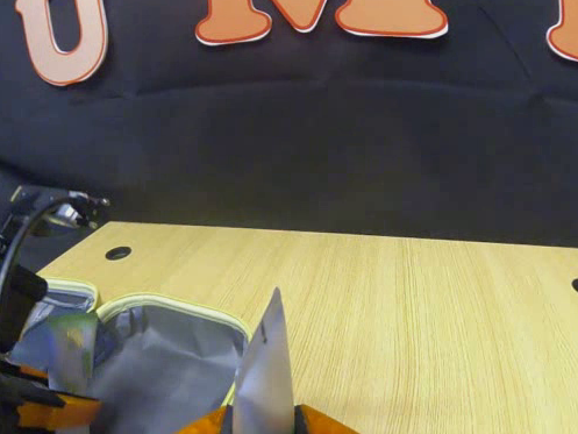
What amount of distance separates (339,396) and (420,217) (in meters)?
0.36

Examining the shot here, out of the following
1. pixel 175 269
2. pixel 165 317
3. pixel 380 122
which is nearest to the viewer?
pixel 165 317

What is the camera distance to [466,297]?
0.48 m

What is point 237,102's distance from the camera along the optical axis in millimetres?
550

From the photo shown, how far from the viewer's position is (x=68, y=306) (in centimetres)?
45.0

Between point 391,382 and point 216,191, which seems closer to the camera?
point 391,382

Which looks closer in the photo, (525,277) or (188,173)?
(525,277)

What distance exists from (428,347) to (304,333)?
15.6 cm

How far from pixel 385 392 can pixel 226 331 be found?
0.622 ft

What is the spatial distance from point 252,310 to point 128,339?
0.570 ft

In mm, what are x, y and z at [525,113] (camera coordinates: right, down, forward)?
(342, -176, 445)

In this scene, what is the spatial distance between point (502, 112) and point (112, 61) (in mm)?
623

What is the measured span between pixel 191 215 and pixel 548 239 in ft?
2.19

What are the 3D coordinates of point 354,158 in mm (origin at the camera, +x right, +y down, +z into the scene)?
(100, -102, 564)

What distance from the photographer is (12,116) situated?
652 millimetres

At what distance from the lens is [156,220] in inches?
29.20

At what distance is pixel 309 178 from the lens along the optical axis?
1.976ft

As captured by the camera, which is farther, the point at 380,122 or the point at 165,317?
the point at 380,122

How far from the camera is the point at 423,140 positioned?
0.52 m

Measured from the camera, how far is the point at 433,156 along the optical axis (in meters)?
0.53

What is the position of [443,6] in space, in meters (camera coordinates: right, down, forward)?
(0.210, -0.320, 0.393)

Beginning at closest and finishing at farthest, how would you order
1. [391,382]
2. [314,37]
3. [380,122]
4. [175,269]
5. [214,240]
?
[391,382]
[314,37]
[380,122]
[175,269]
[214,240]

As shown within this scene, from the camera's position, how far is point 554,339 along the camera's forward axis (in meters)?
0.38
